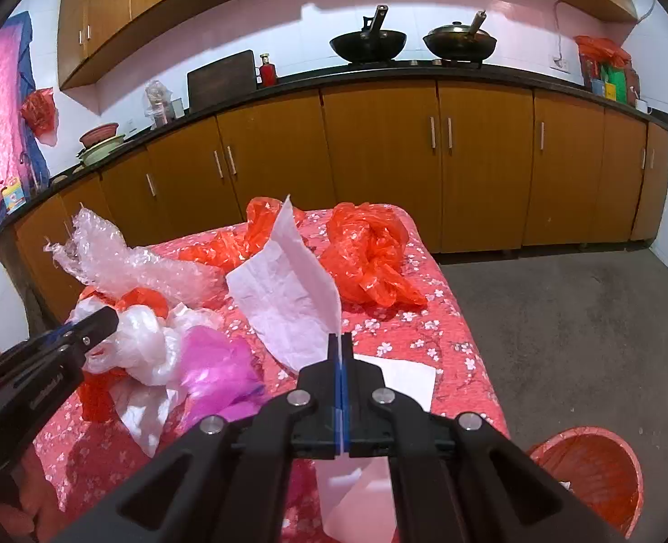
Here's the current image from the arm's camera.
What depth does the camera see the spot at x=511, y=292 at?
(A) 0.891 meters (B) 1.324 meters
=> A
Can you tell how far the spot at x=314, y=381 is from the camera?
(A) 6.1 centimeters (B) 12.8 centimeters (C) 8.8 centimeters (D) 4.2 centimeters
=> C
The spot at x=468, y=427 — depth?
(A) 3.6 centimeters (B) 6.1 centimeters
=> B
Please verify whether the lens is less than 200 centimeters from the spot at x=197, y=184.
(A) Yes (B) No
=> A
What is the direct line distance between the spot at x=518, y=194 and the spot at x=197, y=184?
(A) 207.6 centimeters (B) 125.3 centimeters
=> B
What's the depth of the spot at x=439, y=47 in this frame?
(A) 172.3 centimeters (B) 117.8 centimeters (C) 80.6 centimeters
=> C
